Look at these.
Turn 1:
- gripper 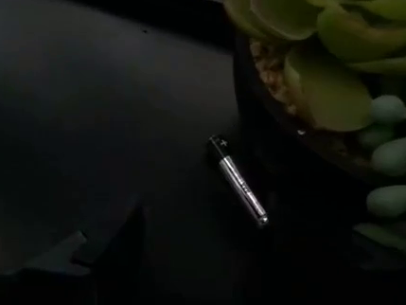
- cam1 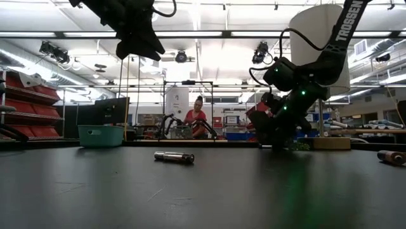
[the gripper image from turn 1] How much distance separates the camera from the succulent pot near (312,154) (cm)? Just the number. 9.8
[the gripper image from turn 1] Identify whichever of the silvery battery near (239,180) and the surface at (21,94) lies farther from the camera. surface at (21,94)
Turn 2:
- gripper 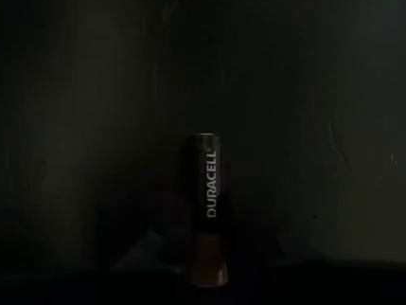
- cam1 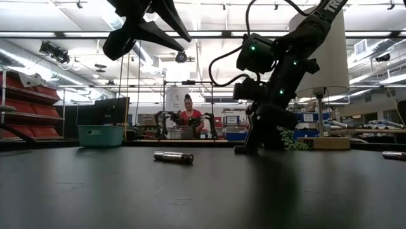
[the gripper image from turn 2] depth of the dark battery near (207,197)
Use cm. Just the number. 9.9
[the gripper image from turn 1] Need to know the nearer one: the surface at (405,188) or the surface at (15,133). surface at (405,188)
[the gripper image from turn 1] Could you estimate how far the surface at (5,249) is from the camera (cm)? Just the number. 11.2
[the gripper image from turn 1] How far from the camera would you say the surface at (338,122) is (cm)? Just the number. 9.5
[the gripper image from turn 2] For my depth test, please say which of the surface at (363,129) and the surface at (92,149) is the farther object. surface at (363,129)
